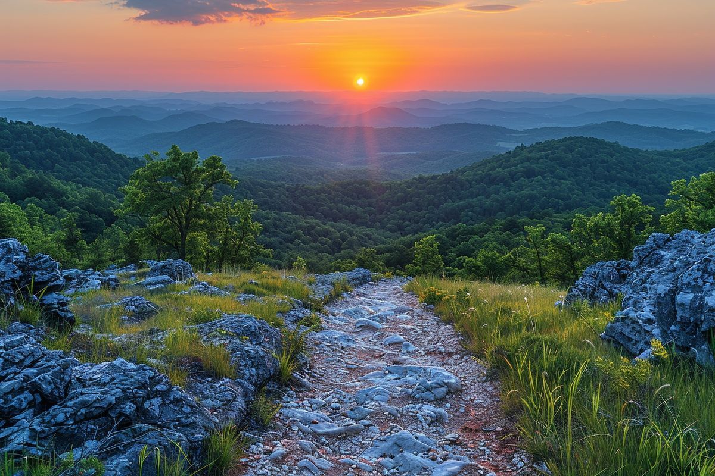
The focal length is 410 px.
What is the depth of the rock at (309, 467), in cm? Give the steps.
Opposite edges: (298, 461), (321, 473)
Real size ≈ 27.7 cm
Size in pixels = √((321 − 298)² + (473 − 461)²) = 26 px
Distance from the camera = focal length × real size ÷ size in pixels = 410 × 27.7 ÷ 26 = 436.8 cm
